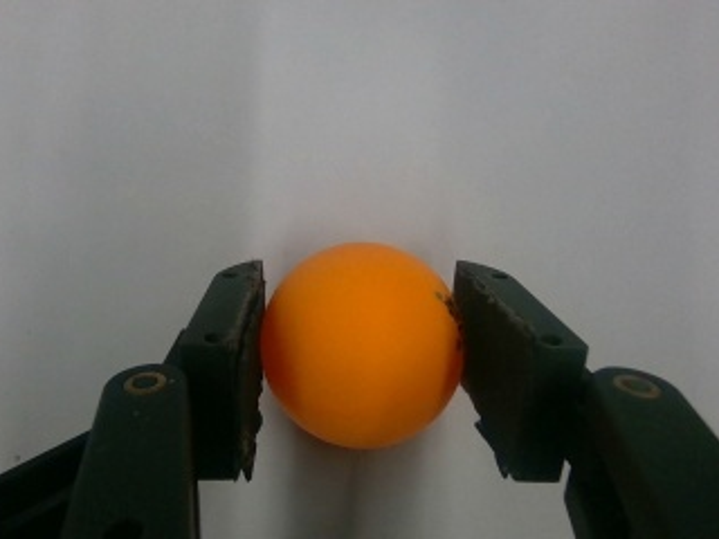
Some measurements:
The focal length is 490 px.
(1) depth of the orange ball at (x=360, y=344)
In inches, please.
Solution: 2.9
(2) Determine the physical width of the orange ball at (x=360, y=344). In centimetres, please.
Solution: 3.3
